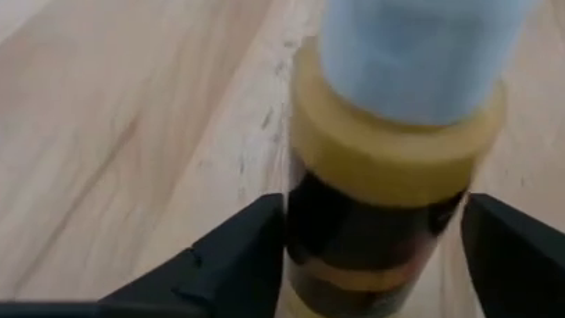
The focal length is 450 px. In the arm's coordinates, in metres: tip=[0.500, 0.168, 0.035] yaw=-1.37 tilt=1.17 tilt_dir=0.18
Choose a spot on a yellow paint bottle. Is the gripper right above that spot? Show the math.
Yellow paint bottle: pixel (394, 118)
Going straight down, the gripper lands at: (360, 265)
Gap right in the image ≈ -0.005 m (measured in the arm's xy plane; from this camera angle, the point appears right of the landing spot)
Gap up in the image ≈ -0.024 m (measured in the arm's xy plane; from this camera angle, the point appears above the landing spot)
Image right, in the arm's axes = (cos(yaw), sin(yaw)) = (cos(-1.37), sin(-1.37)) = (0.199, -0.980)
Image up, in the arm's axes = (-sin(yaw), cos(yaw)) = (0.980, 0.199)
Move = gap right * image right + gap up * image up = -0.005 * (0.199, -0.980) + (-0.024) * (0.980, 0.199) = (-0.025, 0.000) m
Target = tip + move = (0.500, 0.168) + (-0.025, 0.000) = (0.475, 0.168) m
Length of the move = sqrt((-0.025)^2 + 0.000^2) = 0.025 m
Lined up (within 0.02 m)? 0.025 >= 0.02, so no
